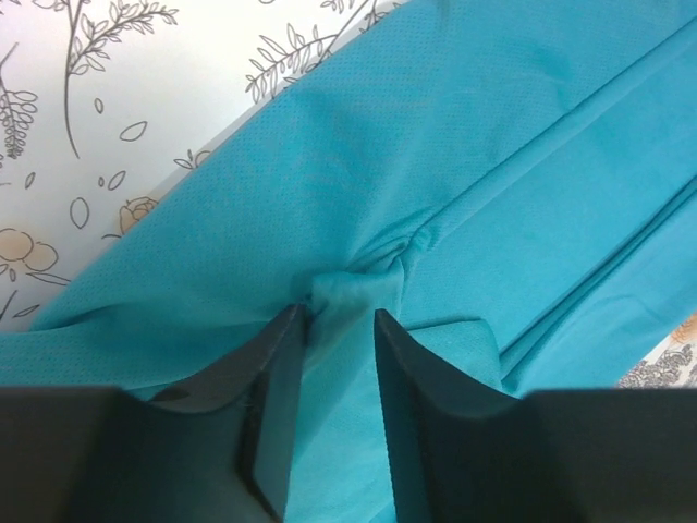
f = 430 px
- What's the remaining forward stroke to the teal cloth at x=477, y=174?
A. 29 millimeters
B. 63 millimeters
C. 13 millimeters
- B
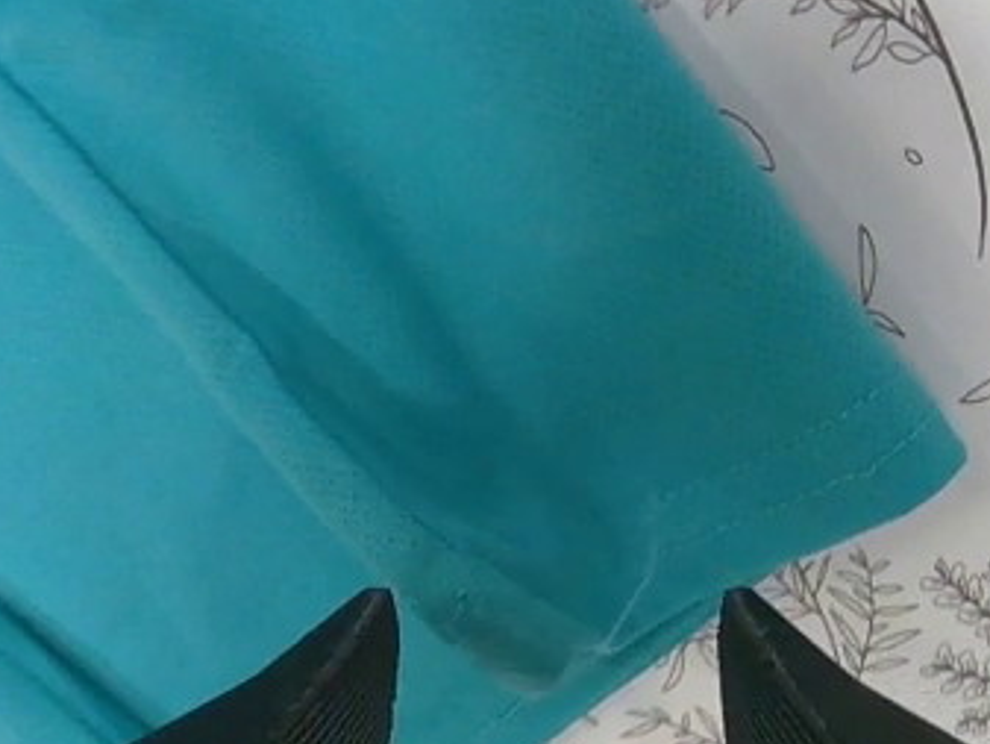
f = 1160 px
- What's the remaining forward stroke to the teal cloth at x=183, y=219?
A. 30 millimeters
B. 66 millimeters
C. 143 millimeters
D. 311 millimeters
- B
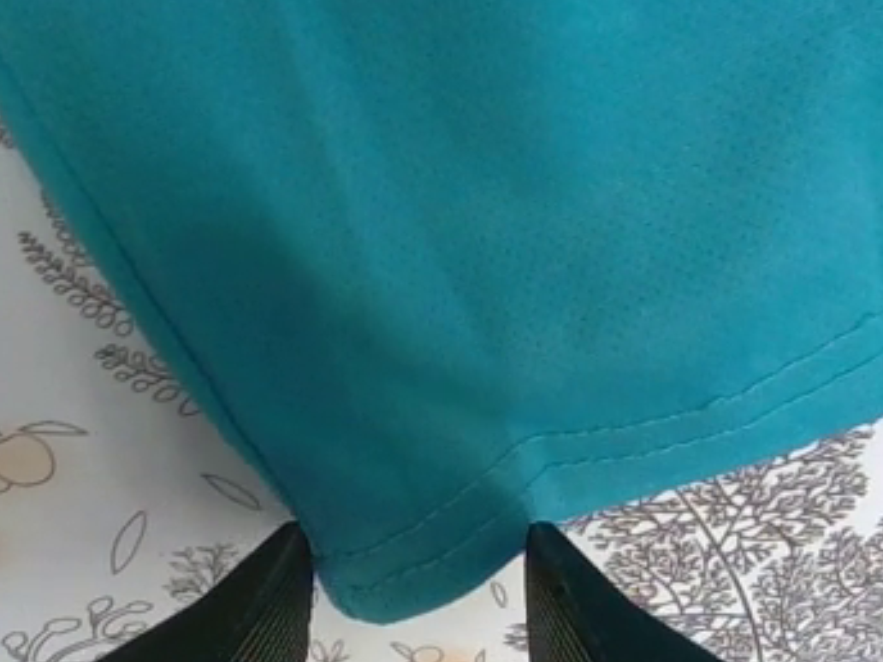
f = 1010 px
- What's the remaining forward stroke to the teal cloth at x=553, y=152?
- 20 millimeters
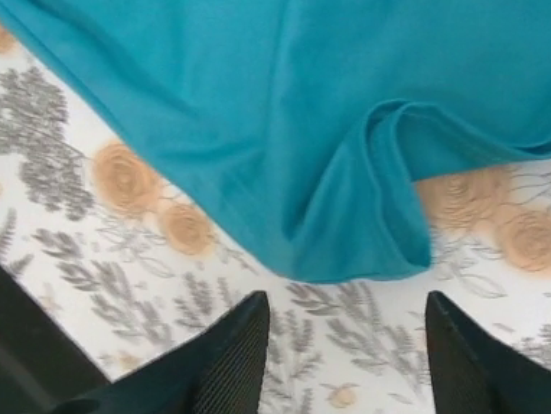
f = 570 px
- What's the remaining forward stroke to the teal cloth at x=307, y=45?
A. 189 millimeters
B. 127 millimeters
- B
